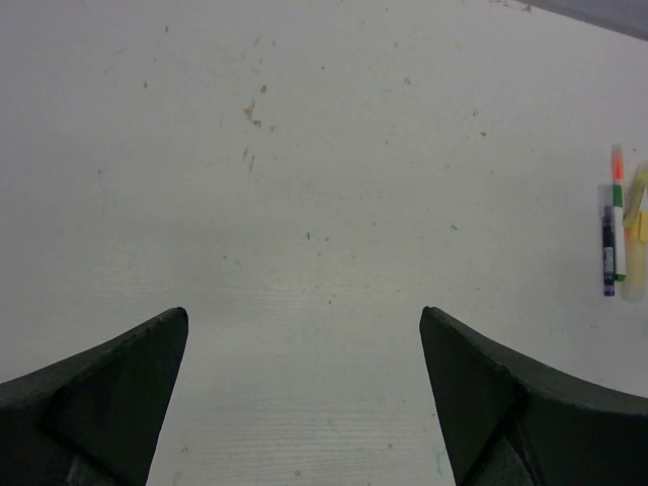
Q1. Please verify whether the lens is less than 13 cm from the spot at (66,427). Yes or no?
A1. yes

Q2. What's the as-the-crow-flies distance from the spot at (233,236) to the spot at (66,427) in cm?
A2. My estimate is 27.7 cm.

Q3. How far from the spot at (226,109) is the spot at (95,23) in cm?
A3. roughly 13.4 cm

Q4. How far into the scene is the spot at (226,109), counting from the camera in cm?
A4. Looks like 36.9 cm.

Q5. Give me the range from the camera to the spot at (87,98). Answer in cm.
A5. The spot at (87,98) sits about 33.4 cm away.

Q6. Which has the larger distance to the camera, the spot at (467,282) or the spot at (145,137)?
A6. It's the spot at (467,282).

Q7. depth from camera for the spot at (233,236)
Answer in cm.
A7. I'd say 34.7 cm.

